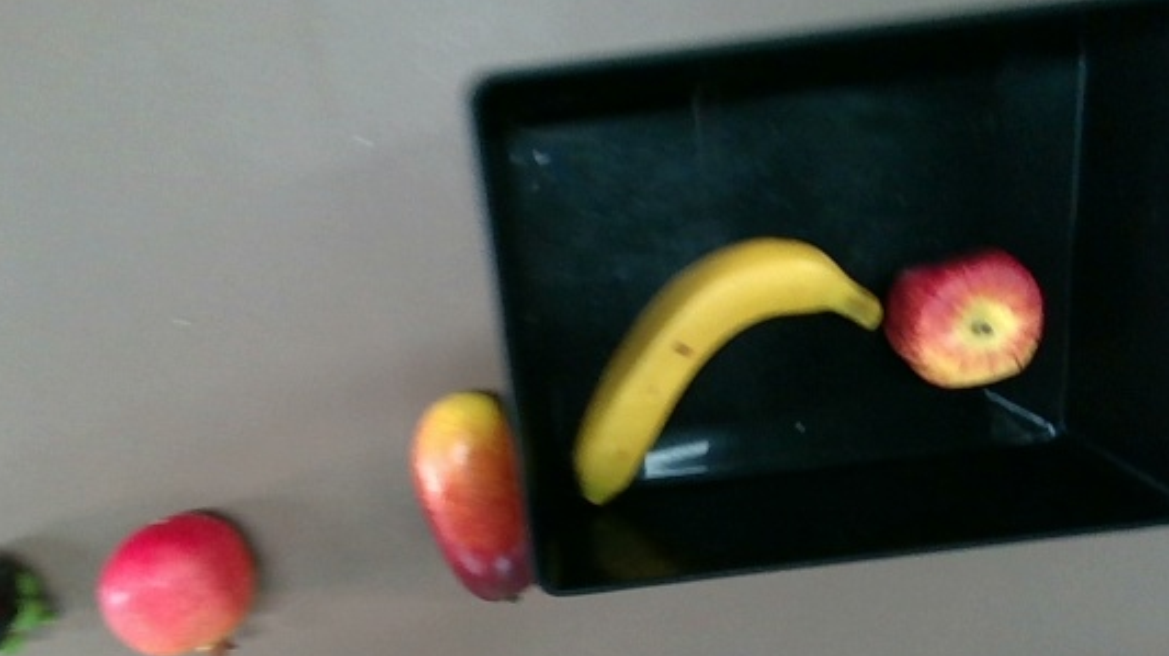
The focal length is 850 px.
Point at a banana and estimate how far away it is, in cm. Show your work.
Location: (764, 279)
Endpoints: (579, 427), (834, 263)
Apparent size = sqrt((834 - 579)^2 + (427 - 263)^2) = 303 px
Actual size ≈ 16.0 cm
Distance from the camera = focal length * actual size / apparent size = 850 * 16.0 / 303 = 44.9 cm
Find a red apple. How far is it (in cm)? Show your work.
Location: (963, 319)
Endpoints: (950, 260), (981, 384)
Apparent size = sqrt((981 - 950)^2 + (384 - 260)^2) = 128 px
Actual size ≈ 6.3 cm
Distance from the camera = focal length * actual size / apparent size = 850 * 6.3 / 128 = 41.8 cm
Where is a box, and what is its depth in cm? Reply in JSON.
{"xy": [1060, 137], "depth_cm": 44.5}
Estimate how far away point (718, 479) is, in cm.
50.2
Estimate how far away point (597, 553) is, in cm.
43.9
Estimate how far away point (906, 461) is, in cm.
49.5
